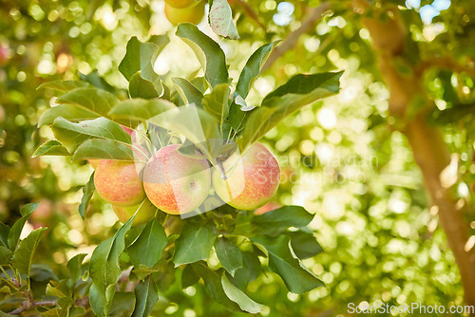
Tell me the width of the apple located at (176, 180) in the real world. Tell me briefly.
Around 0.072 m, I'd say.

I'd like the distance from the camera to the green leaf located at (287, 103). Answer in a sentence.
It's 0.592 m away.

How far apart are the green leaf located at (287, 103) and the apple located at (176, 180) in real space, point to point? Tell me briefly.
Straight line: 0.152 m.

